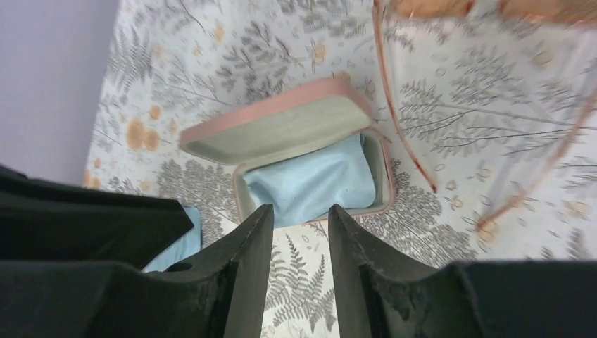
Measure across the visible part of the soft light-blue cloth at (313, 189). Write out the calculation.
Real span: about 5.5 cm
Edge pixels: (302, 156), (322, 214)
Apparent span = sqrt((322 - 302)^2 + (214 - 156)^2) = 61 px
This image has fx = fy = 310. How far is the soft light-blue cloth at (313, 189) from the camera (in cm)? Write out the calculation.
Distance = focal length * real span / apparent span = 310 * 5.5 / 61 = 28.0 cm
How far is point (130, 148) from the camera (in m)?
0.448
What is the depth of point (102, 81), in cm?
50.5
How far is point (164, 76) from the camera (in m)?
0.404
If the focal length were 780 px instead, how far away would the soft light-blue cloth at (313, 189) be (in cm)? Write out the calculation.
Distance = focal length * real span / apparent span = 780 * 5.5 / 61 = 70.3 cm
